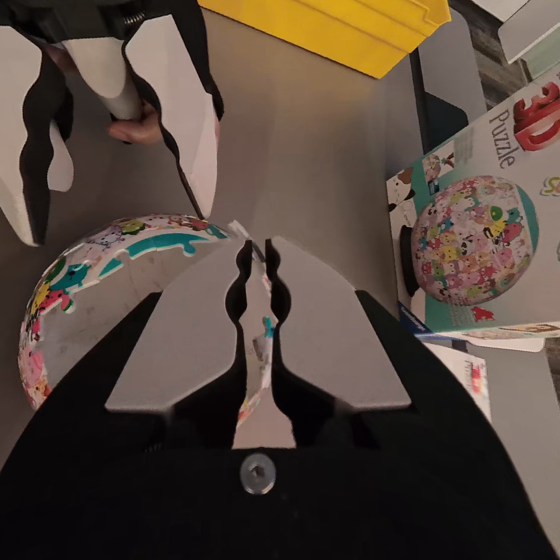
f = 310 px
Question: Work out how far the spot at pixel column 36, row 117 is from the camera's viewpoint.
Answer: about 0.121 m

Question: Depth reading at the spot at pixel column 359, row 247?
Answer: about 0.344 m

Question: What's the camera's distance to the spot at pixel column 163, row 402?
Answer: about 0.065 m

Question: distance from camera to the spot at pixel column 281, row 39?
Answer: about 0.368 m

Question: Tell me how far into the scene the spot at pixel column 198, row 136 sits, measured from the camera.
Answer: about 0.130 m

